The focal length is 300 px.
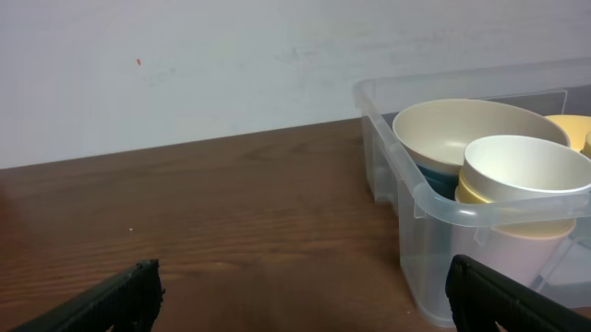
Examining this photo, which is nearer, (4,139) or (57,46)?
(57,46)

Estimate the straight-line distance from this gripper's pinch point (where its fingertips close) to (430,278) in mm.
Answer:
172

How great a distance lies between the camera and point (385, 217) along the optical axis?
365 millimetres

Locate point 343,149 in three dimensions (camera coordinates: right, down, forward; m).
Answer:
(0.078, -0.029, 0.519)

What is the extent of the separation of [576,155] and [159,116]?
1.981ft

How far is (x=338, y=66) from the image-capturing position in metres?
0.572

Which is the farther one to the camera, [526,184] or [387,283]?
[387,283]

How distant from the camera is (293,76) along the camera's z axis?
572mm

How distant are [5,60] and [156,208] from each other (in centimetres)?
39.5

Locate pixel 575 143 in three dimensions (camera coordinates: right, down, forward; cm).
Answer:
(34.9, -2.9, 37.2)

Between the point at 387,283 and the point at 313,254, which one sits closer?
the point at 387,283

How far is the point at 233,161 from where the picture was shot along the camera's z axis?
0.523 m

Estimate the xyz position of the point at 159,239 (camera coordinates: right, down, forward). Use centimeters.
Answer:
(-17.3, 9.0, 37.2)

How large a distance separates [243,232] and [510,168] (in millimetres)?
280

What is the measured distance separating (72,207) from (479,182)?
0.534m

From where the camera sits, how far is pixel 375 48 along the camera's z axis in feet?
1.843

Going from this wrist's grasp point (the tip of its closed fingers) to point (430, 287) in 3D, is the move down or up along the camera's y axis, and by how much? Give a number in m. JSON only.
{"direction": "down", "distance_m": 0.059}

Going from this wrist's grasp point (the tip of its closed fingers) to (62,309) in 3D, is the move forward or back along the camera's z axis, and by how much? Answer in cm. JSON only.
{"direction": "back", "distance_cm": 3.3}

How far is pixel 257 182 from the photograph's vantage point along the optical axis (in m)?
0.461

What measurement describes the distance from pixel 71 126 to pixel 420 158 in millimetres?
629

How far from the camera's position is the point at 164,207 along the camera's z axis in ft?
1.406

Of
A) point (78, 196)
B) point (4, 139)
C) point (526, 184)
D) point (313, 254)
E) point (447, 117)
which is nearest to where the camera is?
point (526, 184)

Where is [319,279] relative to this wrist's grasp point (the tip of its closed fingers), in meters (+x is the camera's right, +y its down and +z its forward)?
(0.023, 0.078, 0.200)

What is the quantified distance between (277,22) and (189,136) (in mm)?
280

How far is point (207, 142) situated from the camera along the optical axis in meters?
0.601

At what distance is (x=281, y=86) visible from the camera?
57.8 cm

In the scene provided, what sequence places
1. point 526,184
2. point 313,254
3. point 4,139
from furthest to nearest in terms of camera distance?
point 4,139, point 313,254, point 526,184
